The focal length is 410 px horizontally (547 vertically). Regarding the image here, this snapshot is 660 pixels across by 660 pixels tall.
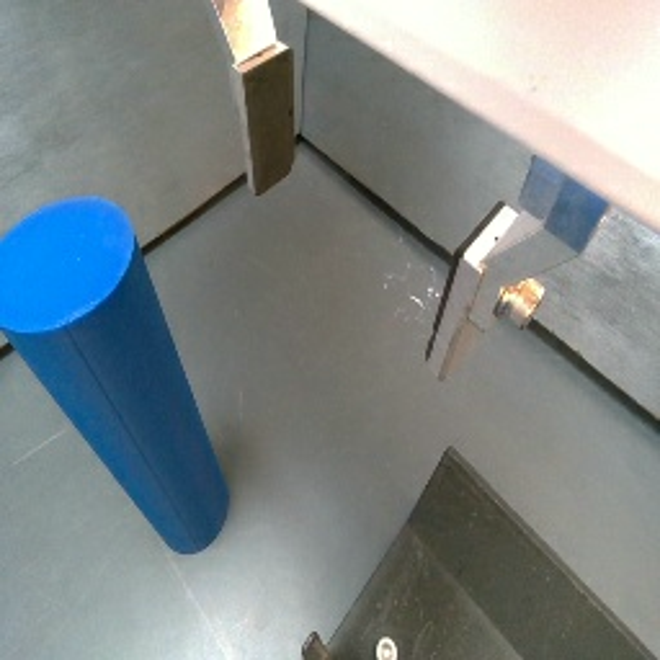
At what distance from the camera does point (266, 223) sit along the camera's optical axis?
13.42 inches

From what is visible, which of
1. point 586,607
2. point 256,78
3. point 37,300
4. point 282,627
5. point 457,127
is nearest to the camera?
point 37,300

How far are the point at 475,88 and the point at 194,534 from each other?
194mm

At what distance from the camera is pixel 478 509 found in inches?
7.79

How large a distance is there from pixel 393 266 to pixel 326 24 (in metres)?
0.181

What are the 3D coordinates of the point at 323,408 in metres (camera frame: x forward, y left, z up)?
(0.259, -0.001, -0.036)

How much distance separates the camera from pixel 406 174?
0.334 metres

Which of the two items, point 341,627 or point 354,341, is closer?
point 341,627

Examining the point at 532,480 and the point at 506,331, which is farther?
the point at 506,331

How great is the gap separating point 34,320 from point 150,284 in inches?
1.32

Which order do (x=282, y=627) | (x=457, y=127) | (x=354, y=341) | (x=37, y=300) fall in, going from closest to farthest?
(x=37, y=300) → (x=282, y=627) → (x=354, y=341) → (x=457, y=127)

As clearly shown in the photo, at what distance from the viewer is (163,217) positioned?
1.069 feet

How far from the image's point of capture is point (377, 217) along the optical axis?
0.346 metres

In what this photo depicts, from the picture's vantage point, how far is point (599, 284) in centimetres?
26.2

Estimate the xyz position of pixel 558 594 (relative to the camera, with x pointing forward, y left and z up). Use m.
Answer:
(0.180, -0.106, -0.088)

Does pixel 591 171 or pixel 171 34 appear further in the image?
pixel 171 34

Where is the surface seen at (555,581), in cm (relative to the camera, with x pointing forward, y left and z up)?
(18.0, -10.5, -8.4)

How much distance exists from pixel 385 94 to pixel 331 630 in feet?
0.983

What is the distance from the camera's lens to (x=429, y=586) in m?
0.204

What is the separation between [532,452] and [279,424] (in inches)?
6.13

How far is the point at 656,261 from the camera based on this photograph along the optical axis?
0.803ft

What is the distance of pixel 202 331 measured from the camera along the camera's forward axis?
0.943 ft

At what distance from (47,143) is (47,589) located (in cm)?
21.8
